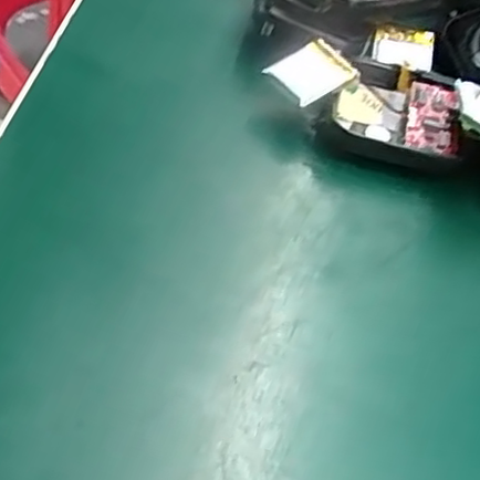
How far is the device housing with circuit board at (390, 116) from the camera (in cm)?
22.5
